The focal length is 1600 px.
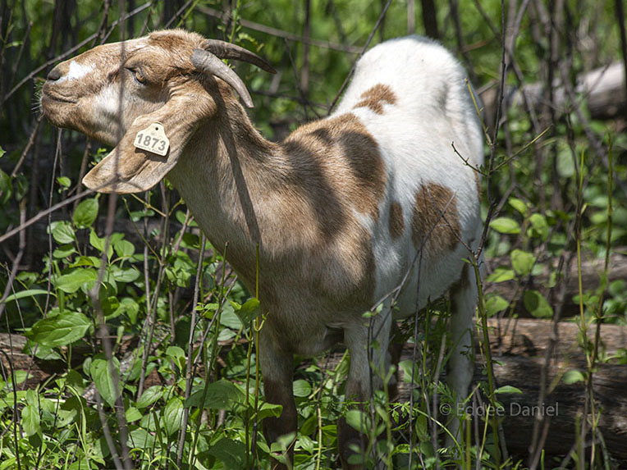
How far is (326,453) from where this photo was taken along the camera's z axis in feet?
19.7

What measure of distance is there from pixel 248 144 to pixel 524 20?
8461mm

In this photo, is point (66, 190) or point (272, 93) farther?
point (272, 93)

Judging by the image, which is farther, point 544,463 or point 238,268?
point 544,463

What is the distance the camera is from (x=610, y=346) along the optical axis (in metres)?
7.69

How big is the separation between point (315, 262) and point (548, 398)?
156cm

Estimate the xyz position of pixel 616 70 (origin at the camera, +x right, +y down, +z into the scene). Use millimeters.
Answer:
(2246, -1222, 11934)

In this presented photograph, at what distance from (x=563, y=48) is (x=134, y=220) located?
619 cm

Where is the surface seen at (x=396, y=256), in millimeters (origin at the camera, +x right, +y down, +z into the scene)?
(299, 77, 5769)

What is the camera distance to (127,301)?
22.2 feet

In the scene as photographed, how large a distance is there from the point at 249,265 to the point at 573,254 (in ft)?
8.37

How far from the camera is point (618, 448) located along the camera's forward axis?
6187 mm

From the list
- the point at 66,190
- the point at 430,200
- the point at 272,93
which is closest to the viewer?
the point at 430,200

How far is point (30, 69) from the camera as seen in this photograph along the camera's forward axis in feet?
27.1

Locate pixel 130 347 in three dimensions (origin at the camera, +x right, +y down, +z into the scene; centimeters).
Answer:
(-80, 49, 699)

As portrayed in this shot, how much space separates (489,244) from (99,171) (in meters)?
5.25

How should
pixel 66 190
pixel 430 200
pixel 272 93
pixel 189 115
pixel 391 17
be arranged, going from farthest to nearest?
pixel 391 17, pixel 272 93, pixel 66 190, pixel 430 200, pixel 189 115

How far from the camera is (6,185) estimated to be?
21.3 ft

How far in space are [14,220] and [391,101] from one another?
1999mm

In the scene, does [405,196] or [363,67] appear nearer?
[405,196]

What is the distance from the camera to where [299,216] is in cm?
535

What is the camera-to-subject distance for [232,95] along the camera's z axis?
529cm

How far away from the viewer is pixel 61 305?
6.20 meters
